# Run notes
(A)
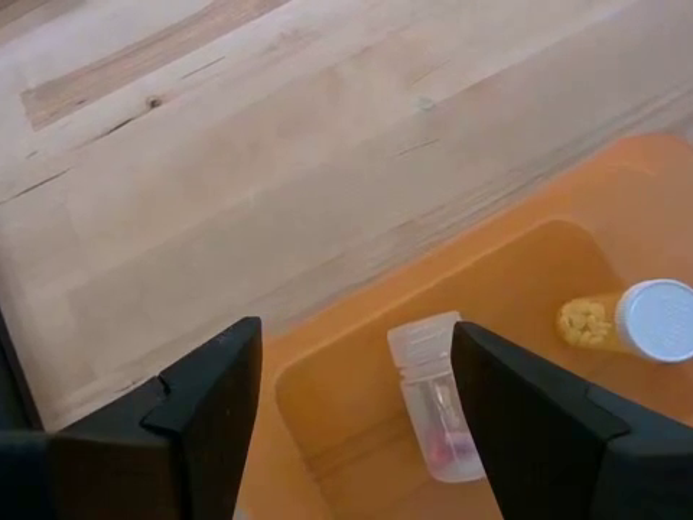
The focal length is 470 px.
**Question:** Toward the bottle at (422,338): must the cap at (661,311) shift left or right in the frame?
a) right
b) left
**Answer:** b)

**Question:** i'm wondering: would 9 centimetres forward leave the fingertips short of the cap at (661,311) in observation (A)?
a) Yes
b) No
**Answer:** b)

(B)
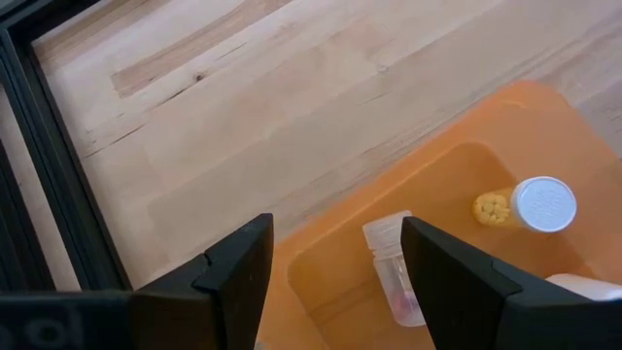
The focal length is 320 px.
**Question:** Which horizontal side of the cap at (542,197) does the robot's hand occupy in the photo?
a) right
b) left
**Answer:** b)

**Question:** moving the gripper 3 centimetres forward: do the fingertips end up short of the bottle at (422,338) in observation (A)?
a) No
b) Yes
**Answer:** b)

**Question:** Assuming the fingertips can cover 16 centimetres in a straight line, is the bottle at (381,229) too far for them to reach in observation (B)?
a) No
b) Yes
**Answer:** a)

